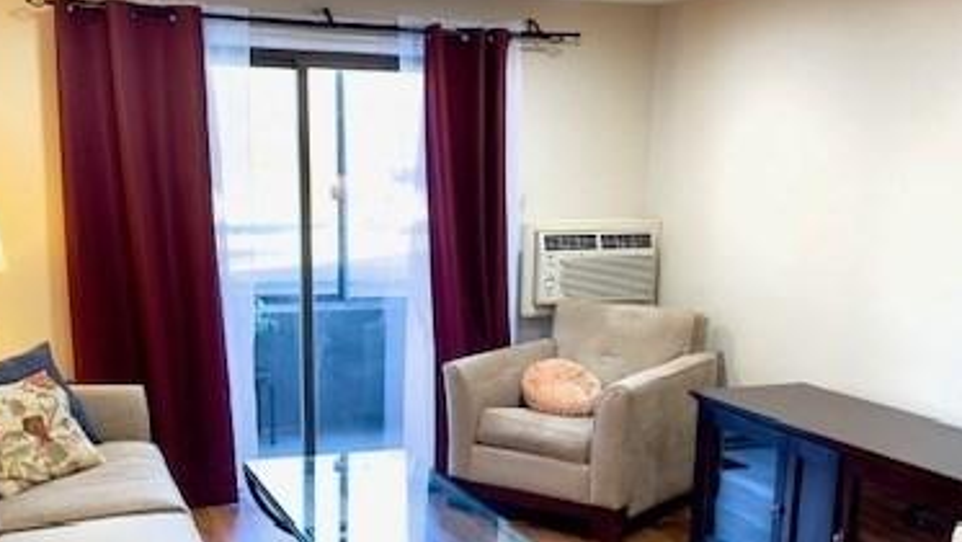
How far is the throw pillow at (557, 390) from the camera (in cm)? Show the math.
Endpoints: (520, 387), (602, 387)
True size ≈ 34.7 cm
Size in the image = 602 − 520 = 82 px
Focal length ≈ 1120 px
Distance from the camera = focal length × true size ÷ size in the image = 1120 × 34.7 ÷ 82 = 474.0 cm
